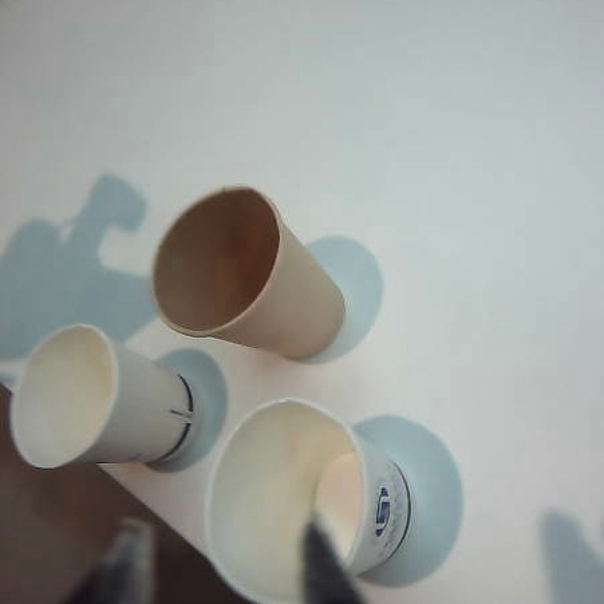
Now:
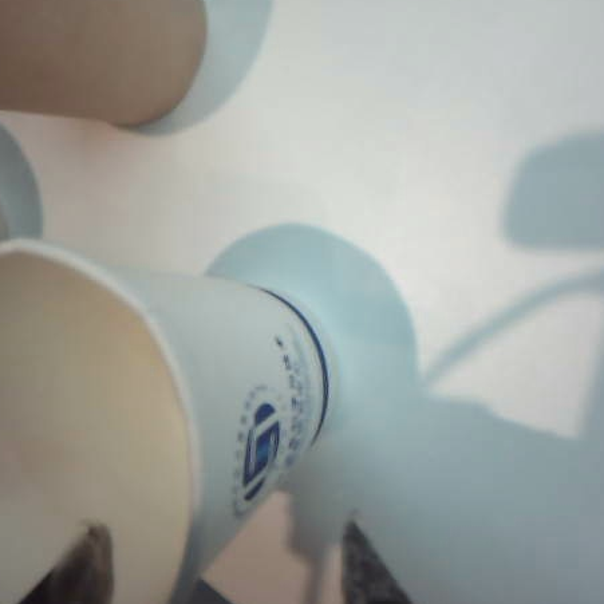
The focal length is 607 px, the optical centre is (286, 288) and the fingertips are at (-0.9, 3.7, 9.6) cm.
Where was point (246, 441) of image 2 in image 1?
[378, 500]
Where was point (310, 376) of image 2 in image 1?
[402, 492]
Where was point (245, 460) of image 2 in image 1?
[377, 510]
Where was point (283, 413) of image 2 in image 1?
[391, 500]
